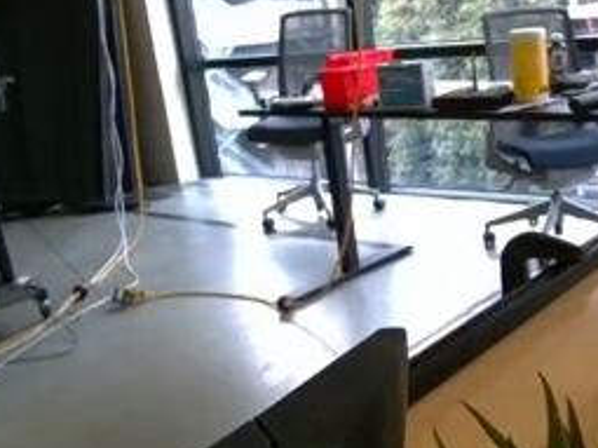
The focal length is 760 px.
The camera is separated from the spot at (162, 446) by 6.6 feet.
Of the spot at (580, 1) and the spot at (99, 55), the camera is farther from the spot at (99, 55).
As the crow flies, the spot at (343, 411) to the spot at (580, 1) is 10.9 feet.
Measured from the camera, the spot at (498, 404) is 1.6 feet away.
